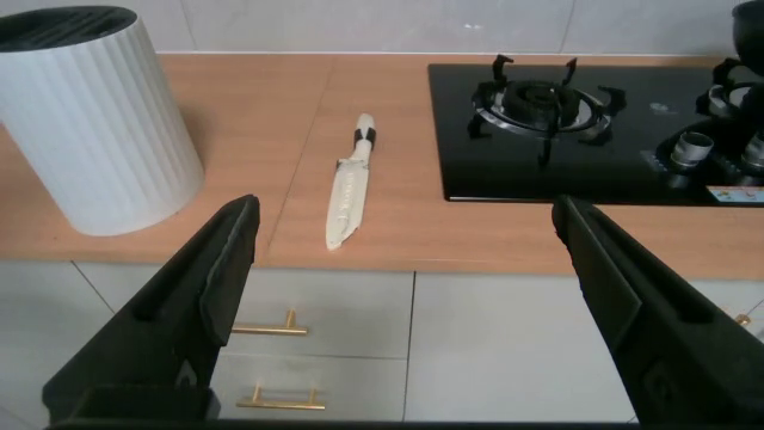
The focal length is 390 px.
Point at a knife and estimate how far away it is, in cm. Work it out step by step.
Pixel: (349, 198)
Edges: (333, 179), (366, 185)
Size in the image = √((366 - 333)² + (185 - 179)²) = 34 px
Real size ≈ 4.4 cm
Distance from the camera = focal length × real size / size in the image = 390 × 4.4 / 34 = 50.5 cm
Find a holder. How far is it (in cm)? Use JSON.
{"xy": [96, 120], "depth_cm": 34.9}
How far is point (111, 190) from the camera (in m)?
0.394
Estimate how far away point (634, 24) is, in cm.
79.1
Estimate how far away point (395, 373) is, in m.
0.684
